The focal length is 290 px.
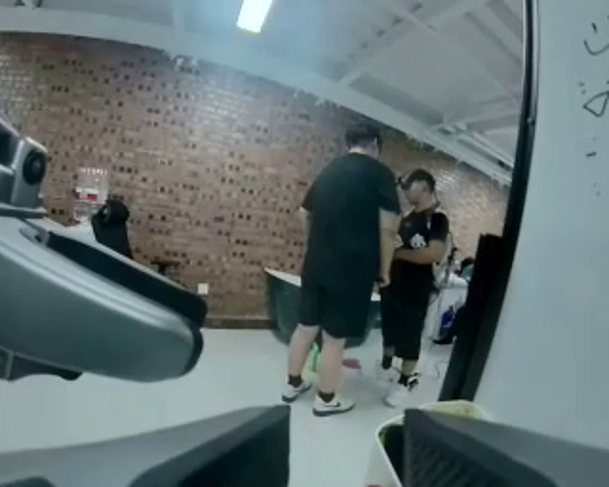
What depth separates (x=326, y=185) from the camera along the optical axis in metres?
1.472

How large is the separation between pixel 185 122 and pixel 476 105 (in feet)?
10.145

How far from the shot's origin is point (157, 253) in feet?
8.332

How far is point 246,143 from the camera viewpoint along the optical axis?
106.28 inches

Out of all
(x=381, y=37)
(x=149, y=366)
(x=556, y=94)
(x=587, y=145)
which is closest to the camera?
(x=149, y=366)

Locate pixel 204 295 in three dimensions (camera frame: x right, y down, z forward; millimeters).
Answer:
(-968, 492, 2725)

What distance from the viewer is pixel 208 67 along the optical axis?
2.485 m

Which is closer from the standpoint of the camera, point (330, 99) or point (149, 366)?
point (149, 366)

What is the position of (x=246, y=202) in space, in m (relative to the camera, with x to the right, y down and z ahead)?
(-0.556, -0.391, 2.761)

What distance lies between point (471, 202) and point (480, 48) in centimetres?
233.5

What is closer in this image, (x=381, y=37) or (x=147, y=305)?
(x=147, y=305)

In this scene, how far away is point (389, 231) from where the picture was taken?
144.5cm

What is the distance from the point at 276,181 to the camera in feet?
9.291

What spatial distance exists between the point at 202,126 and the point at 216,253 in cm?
117.9

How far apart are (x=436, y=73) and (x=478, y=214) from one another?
2.286 metres

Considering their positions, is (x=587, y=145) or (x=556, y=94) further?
(x=556, y=94)

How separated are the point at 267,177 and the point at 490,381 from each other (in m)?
2.750

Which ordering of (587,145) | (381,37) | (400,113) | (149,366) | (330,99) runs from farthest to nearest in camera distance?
1. (400,113)
2. (330,99)
3. (381,37)
4. (587,145)
5. (149,366)

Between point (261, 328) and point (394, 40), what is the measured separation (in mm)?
2940

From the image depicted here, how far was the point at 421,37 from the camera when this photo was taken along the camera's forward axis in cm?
200.0

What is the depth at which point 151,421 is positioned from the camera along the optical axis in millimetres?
1372

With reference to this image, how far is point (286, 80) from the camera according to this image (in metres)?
2.734

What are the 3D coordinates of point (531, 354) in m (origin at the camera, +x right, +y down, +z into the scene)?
(0.180, 0.089, 0.176)
